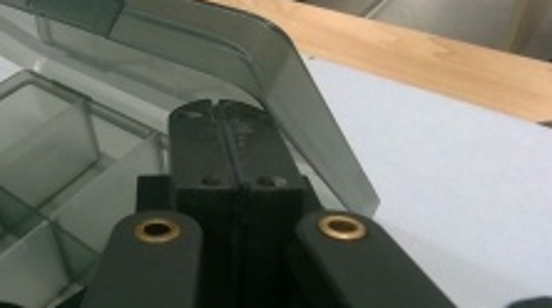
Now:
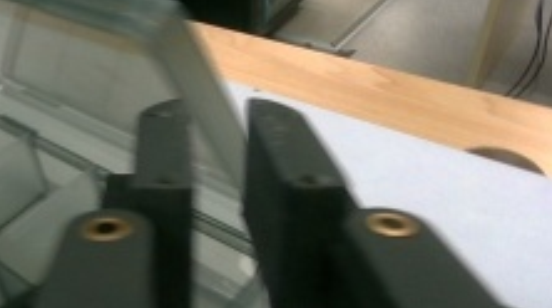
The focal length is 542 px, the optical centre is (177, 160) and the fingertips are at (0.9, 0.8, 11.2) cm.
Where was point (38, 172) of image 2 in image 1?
[93, 140]
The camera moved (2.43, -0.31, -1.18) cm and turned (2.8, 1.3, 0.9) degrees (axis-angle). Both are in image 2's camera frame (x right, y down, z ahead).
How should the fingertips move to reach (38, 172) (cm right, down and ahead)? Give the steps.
Same point in image 1: (93, 140)
Lens distortion: small
With the camera's turn undone = (93, 140) rotated by (-2.8, -1.3, -0.9) degrees = (80, 168)
Parallax in x = 80 - 38 = 42 px
Pixels from centre = 80 - 177 = -97 px
Depth = (focal length * move right - pixels from centre * move ahead) / parallax = (542 * 2.43 - (-97) * (-1.18)) / 42 = (1317.06 - 114.46) / 42 = 1202.6 / 42 = 28.6 cm
Right of the camera = (x - centre x) * depth / focal length = (38 - 177) * 28.6 / 542 = -7.3 cm
Down from the camera = (y - centre y) * depth / focal length = (172 - 160) * 28.6 / 542 = 0.6 cm
From the fingertips = (right, down, depth) - fingertips = (-7.3, 0.6, 28.6) - (0.9, 0.8, 11.2) = (-8.2, -0.2, 17.4) cm
If I closed now, would that point be between the fingertips? no
